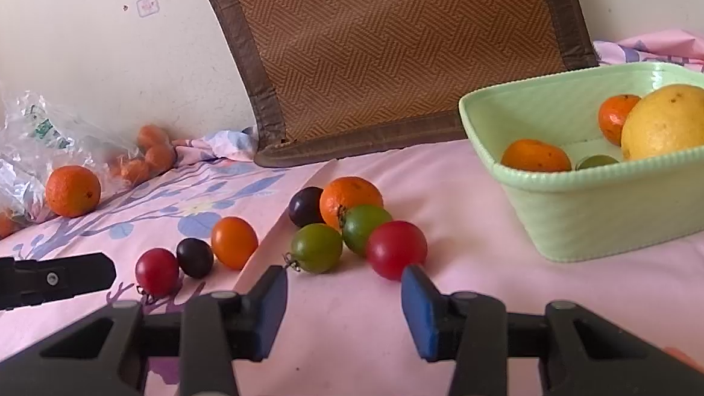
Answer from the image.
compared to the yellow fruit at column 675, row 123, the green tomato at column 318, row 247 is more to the left in this shot.
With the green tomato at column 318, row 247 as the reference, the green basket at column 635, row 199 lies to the right in the picture.
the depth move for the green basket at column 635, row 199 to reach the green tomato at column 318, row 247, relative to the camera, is farther
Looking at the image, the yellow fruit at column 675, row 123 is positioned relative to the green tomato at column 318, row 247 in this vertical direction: up.
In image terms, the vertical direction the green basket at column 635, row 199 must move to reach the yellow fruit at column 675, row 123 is up.
